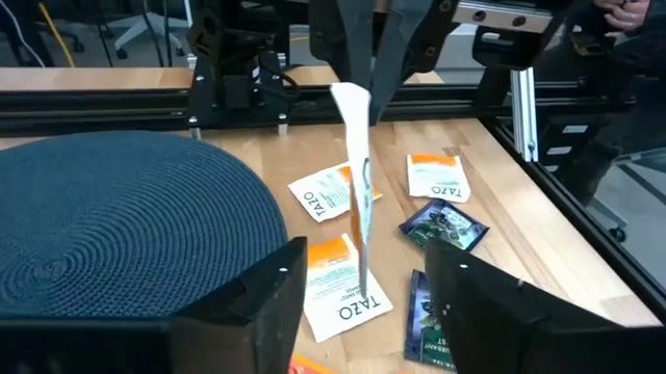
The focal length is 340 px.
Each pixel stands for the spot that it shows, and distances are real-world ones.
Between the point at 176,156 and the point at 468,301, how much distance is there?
1.254 feet

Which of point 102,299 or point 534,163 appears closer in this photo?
point 102,299

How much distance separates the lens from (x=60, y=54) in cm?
175.9

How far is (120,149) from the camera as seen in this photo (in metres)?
0.387

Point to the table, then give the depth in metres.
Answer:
(500, 208), 0.374 metres

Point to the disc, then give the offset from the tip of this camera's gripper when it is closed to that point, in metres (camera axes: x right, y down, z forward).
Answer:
(125, 229), offset (-0.204, 0.017, 0.199)

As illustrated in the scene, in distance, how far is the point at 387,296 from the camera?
0.286m

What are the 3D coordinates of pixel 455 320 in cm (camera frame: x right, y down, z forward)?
(2.9, 3.2, 8.2)

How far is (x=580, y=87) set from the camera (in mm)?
548

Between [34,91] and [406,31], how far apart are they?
519mm

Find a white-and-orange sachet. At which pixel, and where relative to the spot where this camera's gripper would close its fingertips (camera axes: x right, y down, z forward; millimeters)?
[359,177], offset (-3, -23, -2)

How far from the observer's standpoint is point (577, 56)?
0.551 m

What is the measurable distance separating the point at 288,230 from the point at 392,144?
193mm

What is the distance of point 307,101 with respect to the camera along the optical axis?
18.16 inches

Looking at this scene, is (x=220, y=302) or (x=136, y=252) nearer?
(x=220, y=302)

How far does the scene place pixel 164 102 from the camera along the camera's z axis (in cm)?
44.4

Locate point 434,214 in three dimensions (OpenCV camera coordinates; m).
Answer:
(0.104, 0.026, 0.354)

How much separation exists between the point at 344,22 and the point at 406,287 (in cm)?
22.3

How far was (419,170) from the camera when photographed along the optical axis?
0.403m
